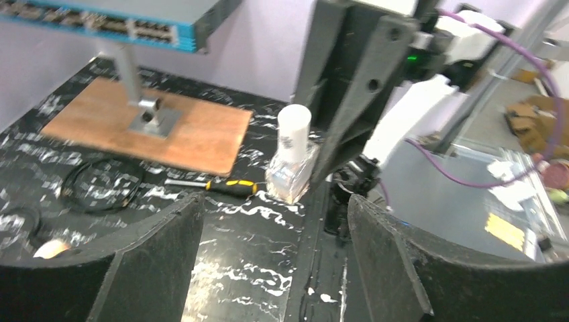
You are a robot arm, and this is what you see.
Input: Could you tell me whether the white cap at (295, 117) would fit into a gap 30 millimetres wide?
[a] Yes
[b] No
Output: a
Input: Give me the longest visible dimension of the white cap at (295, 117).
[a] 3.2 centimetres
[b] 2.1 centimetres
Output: a
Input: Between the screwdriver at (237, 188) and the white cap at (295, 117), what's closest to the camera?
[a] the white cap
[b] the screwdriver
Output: a
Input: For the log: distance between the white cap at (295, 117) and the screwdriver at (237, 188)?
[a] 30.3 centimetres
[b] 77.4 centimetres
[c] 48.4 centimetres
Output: c
